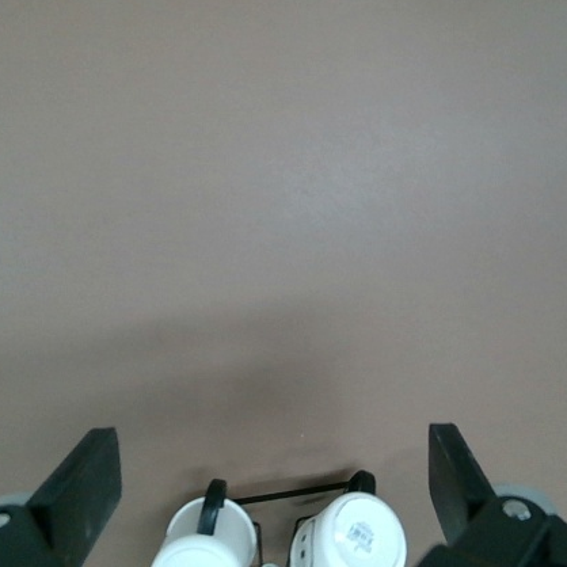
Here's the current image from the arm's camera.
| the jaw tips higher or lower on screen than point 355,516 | Higher |
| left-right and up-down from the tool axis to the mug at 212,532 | Left by 7.7 cm, down by 24.4 cm |
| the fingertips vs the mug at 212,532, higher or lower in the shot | Higher |
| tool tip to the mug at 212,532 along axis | 29.4 cm |
